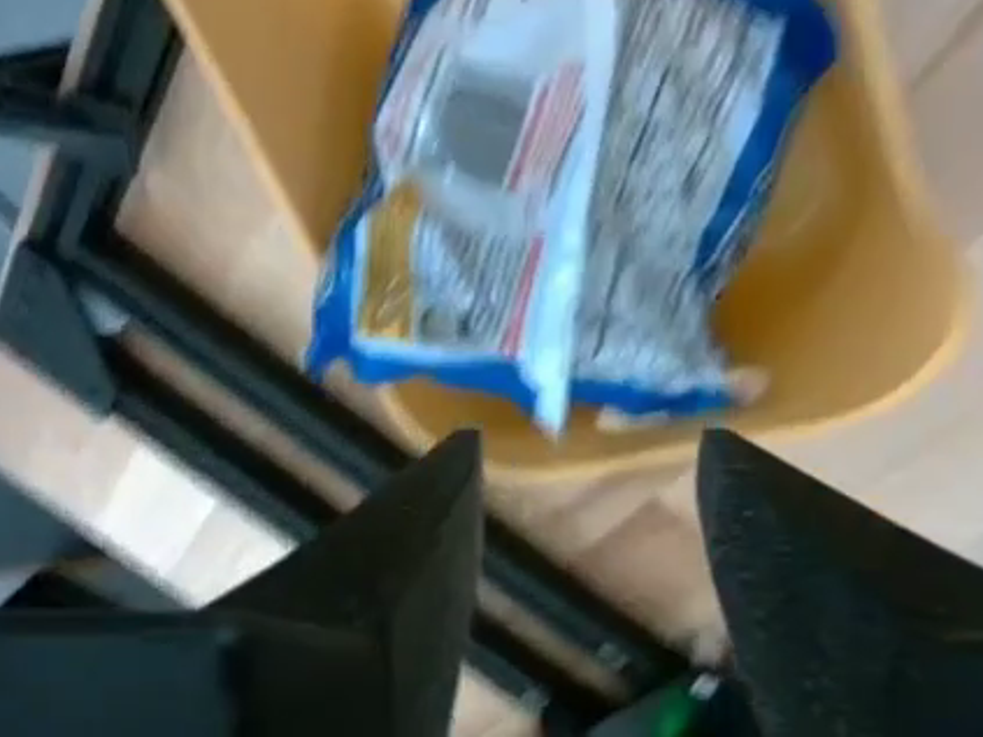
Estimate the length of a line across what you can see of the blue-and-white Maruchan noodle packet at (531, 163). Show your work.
Actual span ≈ 9.9 cm
Edges: (373, 123), (756, 221)
Apparent span = √((756 - 373)² + (221 - 123)²) = 395 px
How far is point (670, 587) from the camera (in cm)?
32.2
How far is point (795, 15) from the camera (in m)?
0.184
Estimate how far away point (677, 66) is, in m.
0.177
